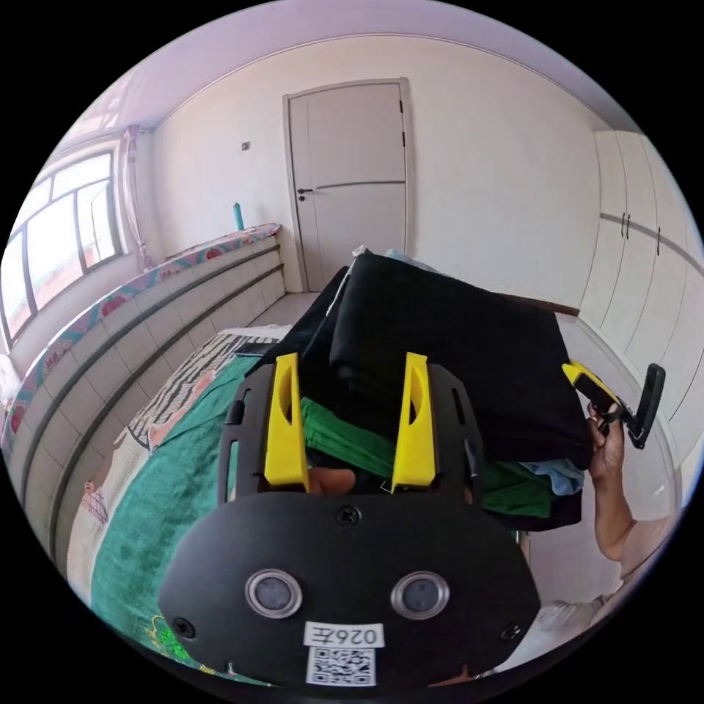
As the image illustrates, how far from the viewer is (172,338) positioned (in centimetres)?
120.0

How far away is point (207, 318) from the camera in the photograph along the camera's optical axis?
151.8 cm

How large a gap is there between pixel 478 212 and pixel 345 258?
1538 mm

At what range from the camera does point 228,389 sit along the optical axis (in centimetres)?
48.6

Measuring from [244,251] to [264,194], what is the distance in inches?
33.37

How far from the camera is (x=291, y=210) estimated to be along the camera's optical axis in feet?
6.318

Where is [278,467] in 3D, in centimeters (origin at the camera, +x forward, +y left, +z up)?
(6.4, 2.7, -3.8)

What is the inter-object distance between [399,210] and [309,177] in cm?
104.0

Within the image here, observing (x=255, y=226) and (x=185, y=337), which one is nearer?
(x=185, y=337)

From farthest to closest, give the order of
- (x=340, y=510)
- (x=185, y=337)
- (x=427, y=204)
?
(x=427, y=204) > (x=185, y=337) > (x=340, y=510)

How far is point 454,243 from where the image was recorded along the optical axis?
5.905ft

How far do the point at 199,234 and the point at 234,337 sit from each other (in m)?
2.914

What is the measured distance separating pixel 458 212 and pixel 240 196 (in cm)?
255.0

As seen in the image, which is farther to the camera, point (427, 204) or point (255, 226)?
point (255, 226)

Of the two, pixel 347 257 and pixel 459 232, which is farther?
pixel 347 257

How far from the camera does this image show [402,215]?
5.886 feet

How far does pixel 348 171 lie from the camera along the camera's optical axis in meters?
1.610

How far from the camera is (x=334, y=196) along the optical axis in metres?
1.794

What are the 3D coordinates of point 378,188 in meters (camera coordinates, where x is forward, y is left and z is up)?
(1.672, -0.243, 1.721)

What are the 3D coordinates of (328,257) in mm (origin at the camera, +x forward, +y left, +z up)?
(2217, 300, 1166)

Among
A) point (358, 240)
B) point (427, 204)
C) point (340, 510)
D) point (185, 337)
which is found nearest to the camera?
point (340, 510)

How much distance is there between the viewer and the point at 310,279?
2.438 metres

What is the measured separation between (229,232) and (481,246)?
3036 mm
